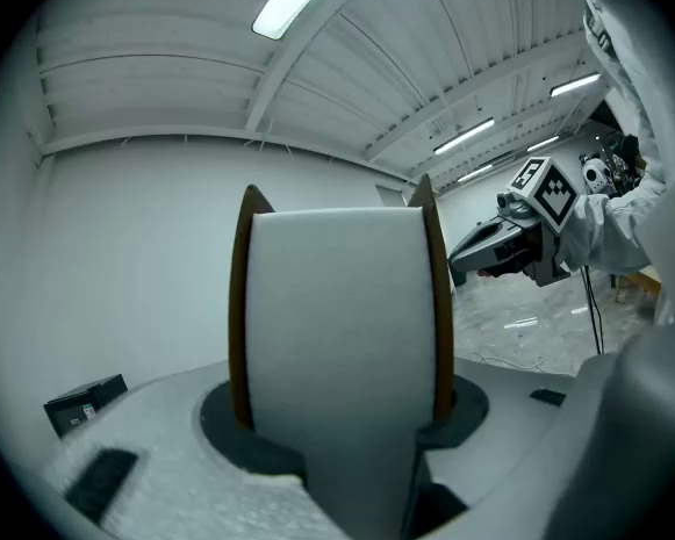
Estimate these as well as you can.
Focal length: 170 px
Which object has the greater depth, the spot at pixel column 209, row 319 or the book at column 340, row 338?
The spot at pixel column 209, row 319 is further away.
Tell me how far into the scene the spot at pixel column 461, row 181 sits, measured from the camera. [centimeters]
440.3 centimeters or so.
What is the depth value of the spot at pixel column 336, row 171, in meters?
It's 2.218 meters away.
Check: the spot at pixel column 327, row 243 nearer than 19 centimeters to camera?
yes
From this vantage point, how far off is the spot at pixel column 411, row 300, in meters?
That's 0.075 meters.
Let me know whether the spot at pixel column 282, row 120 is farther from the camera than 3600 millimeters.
no
